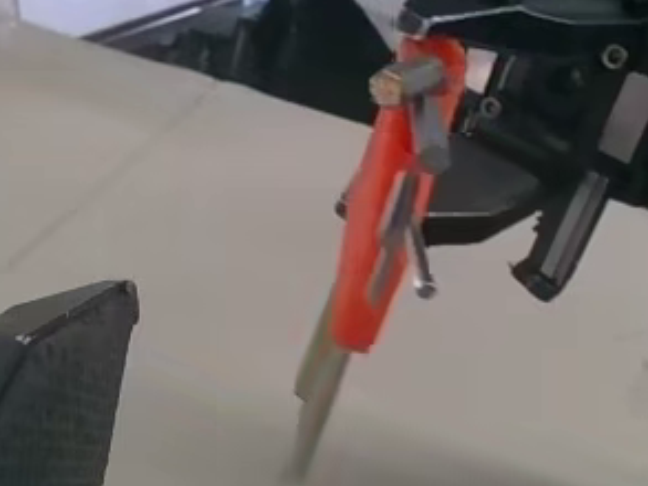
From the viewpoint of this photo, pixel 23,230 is 19 in away.
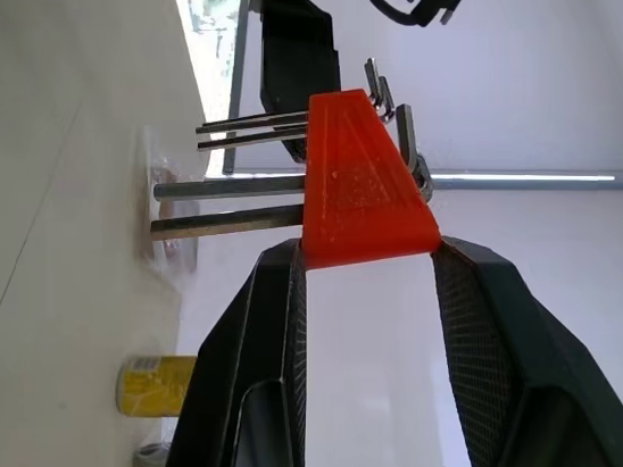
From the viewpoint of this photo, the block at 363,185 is 4 in away.
